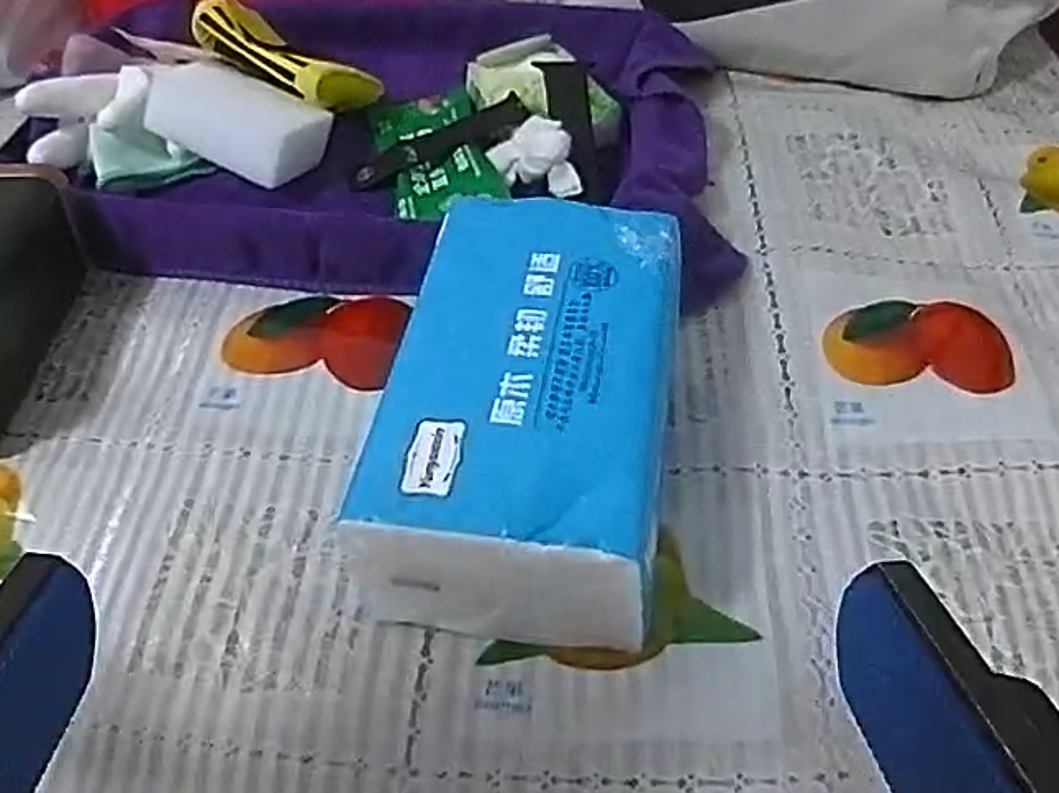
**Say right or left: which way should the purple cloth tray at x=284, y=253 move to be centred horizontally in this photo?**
Right.

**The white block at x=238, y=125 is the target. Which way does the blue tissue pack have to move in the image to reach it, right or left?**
Left.

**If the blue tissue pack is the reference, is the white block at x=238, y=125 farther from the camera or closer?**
Farther.

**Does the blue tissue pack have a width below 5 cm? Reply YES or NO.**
NO.

